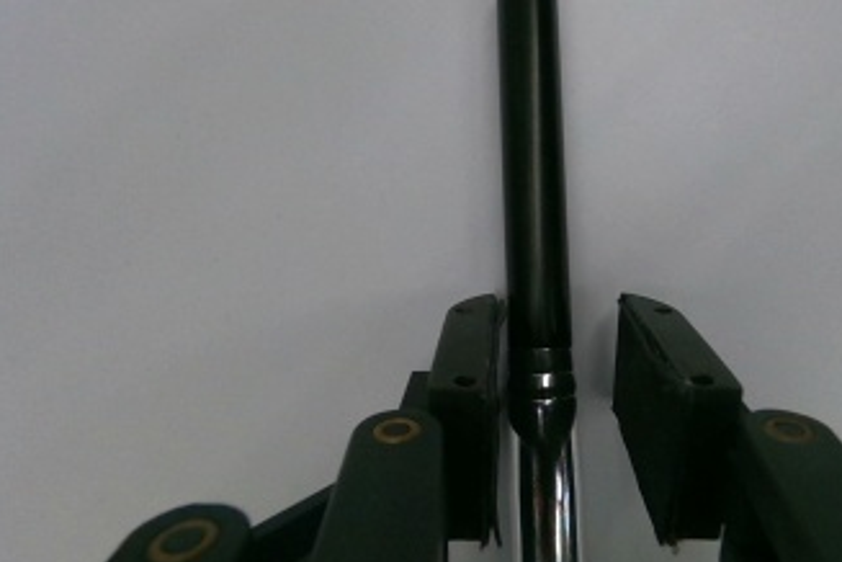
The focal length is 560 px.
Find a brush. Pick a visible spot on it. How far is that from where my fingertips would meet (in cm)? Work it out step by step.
Where the fingertips would meet: pixel (547, 346), depth ≈ 11.4 cm
Brush: pixel (534, 194), depth ≈ 9.2 cm
Ahead = object depth - fingertip depth = 9.2 - 11.4 = -2.2 cm
Right of the fingertips ≈ -0.4 cm
Down from the fingertips ≈ -2.6 cm
Distance = √(ahead² + right² + down²) = √((-2.2)² + (-0.4)² + (-2.6)²) = 3.4 cm
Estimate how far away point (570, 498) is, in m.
0.090
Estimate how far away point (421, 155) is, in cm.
11.1
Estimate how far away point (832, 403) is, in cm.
11.0
